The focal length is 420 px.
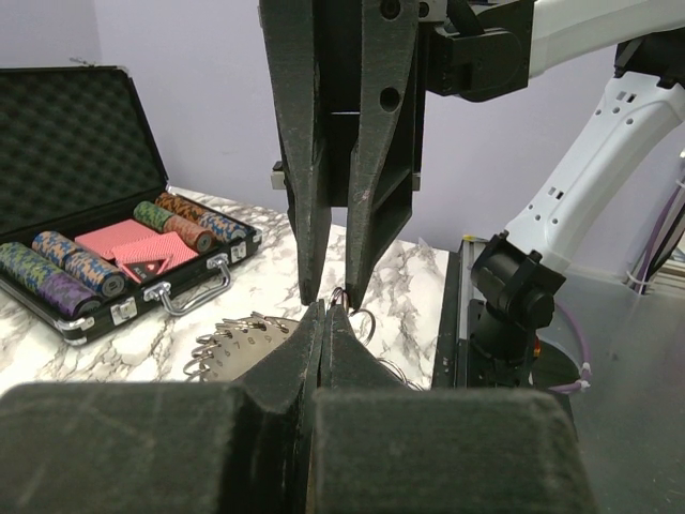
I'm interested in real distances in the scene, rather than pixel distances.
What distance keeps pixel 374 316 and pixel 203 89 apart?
53.9cm

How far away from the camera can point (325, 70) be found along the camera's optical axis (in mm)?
175

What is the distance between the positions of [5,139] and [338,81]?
581 millimetres

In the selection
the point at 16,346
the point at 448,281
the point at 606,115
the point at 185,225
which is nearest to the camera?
the point at 606,115

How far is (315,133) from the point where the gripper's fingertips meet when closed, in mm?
73

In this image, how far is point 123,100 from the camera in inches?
26.18

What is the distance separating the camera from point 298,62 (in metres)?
0.164

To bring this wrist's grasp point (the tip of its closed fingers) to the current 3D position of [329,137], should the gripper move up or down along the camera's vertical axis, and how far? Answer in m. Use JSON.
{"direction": "up", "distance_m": 0.074}

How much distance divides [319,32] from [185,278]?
1.425 feet

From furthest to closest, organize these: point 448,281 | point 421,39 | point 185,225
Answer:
point 448,281 → point 185,225 → point 421,39

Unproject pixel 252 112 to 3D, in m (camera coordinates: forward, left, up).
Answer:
(0.768, 0.172, 0.274)

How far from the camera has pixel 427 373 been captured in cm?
48.4

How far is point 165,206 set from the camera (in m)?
0.676

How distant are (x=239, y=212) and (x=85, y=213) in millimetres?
247

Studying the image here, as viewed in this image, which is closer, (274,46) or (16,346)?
(274,46)

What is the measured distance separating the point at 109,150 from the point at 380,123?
2.089 feet

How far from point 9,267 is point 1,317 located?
61mm

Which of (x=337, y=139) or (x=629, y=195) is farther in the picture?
(x=629, y=195)

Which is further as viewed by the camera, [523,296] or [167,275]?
[167,275]

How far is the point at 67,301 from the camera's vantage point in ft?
1.468

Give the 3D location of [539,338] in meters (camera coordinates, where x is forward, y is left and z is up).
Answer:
(0.566, -0.264, -0.104)

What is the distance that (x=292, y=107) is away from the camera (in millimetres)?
165

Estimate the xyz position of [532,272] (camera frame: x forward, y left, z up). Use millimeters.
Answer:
(419, -188, -10)

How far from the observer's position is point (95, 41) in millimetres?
767

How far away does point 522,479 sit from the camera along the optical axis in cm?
3.0

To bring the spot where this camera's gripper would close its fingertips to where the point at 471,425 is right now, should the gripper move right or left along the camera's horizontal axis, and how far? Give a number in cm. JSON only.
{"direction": "right", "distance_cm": 1.6}

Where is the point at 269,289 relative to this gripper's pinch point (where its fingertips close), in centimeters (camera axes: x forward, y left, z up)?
(43.3, 9.9, -1.9)
